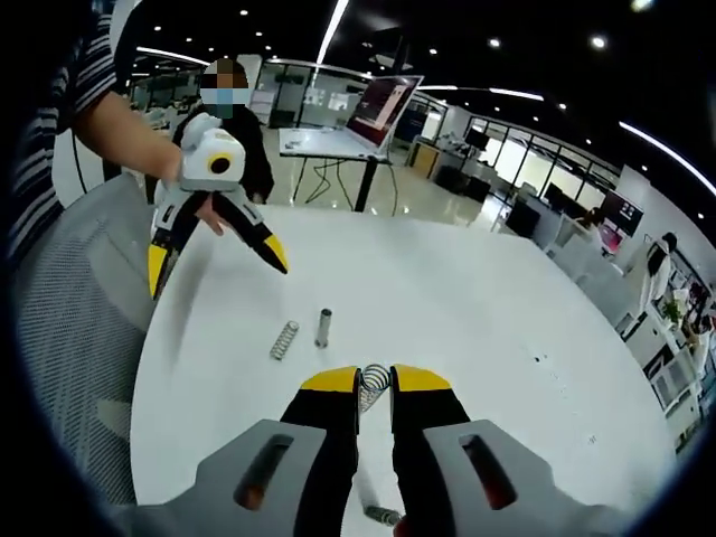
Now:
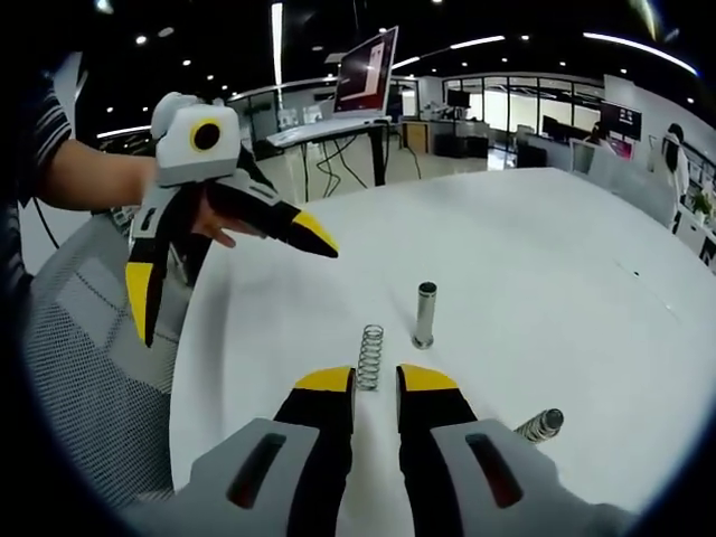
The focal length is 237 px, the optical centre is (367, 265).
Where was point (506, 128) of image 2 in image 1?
[512, 180]
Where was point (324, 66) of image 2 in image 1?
[367, 63]
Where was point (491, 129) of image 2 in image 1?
[498, 177]
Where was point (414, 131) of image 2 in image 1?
[424, 154]
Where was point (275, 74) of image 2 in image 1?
[319, 54]
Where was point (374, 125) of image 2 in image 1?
[367, 159]
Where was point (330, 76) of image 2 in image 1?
[368, 74]
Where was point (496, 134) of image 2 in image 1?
[500, 183]
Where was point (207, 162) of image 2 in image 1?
[217, 180]
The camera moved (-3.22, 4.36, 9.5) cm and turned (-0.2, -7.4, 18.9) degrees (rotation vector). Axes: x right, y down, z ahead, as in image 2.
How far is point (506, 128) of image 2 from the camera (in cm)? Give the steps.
In image 1: (512, 180)
Lens distortion: too large to triangulate
Depth by eye ≈ 393.3 cm
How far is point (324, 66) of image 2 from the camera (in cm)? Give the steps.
In image 1: (367, 63)
Lens distortion: too large to triangulate
Depth by eye ≈ 382.8 cm
